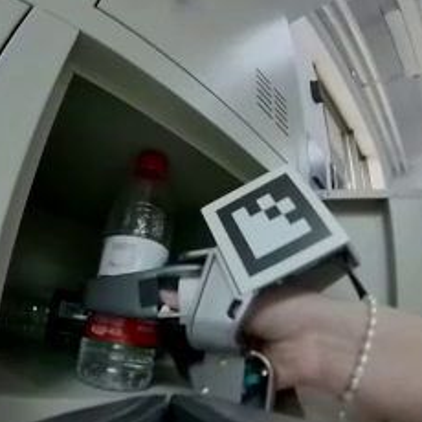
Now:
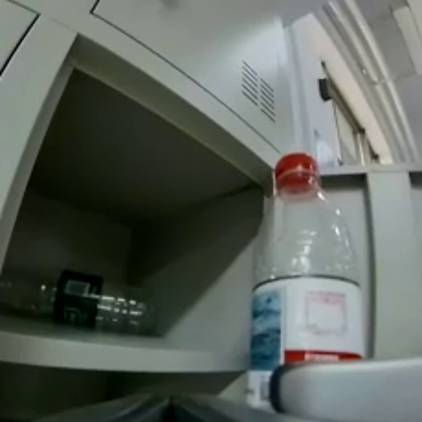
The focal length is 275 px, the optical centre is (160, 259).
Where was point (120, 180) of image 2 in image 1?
[117, 193]
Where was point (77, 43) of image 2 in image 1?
[79, 40]
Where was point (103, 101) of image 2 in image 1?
[103, 110]
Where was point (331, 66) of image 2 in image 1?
[321, 68]
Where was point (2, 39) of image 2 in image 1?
out of view
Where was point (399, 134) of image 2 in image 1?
[386, 136]
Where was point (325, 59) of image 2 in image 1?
[316, 61]
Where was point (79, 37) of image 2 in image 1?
[81, 34]
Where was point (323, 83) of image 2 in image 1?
[315, 85]
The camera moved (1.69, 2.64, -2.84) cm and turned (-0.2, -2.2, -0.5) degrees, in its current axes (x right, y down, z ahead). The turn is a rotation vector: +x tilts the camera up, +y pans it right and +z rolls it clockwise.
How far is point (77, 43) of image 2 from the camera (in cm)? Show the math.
Same point in image 1: (79, 40)
Lens distortion: too large to triangulate
Depth ≈ 16.5 cm
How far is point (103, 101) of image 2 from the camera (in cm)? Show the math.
Same point in image 1: (103, 110)
Lens distortion: too large to triangulate
Depth ≈ 24.9 cm
